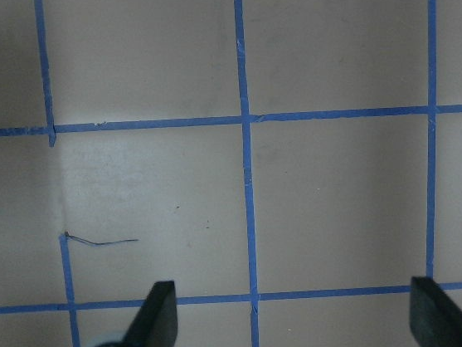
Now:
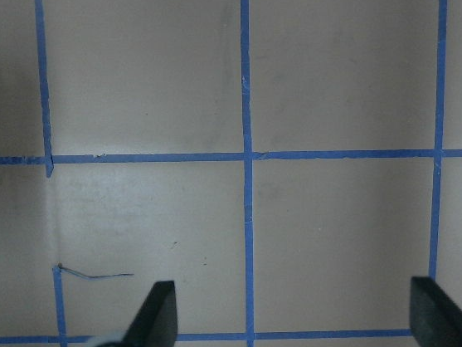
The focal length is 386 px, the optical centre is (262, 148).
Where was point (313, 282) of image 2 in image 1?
[313, 242]
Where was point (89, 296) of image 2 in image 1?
[96, 263]
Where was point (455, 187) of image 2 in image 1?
[450, 143]
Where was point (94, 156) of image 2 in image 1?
[95, 124]
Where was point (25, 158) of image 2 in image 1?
[28, 129]
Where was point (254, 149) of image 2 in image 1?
[251, 112]
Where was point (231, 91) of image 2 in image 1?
[226, 55]
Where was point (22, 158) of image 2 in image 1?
[25, 129]
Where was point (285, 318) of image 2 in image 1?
[288, 278]
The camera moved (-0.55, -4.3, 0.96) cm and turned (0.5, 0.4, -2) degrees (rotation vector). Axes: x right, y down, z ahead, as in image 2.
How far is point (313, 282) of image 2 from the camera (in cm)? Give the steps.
In image 1: (313, 242)
Lens distortion: small
With the camera's turn undone = (313, 242) rotated by (-0.5, -0.4, 2) degrees = (307, 247)
Shift in y = 247 - 282 = -35 px
Pixels from centre = 247 - 148 = 99 px
Depth = (focal length * move down - pixels from centre * move ahead) / shift = (386 * (-4.3) - 99 * 0.96) / (-35) = (-1659.8 - 95.04) / (-35) = -1754.84 / (-35) = 50.1 cm
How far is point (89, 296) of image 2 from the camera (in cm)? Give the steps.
In image 1: (96, 263)
Lens distortion: small
With the camera's turn undone = (96, 263) rotated by (-0.5, -0.4, 2) degrees = (88, 261)
Shift in y = 261 - 296 = -35 px
Pixels from centre = 261 - 148 = 113 px
Depth = (focal length * move down - pixels from centre * move ahead) / shift = (386 * (-4.3) - 113 * 0.96) / (-35) = (-1659.8 - 108.48) / (-35) = -1768.28 / (-35) = 50.5 cm
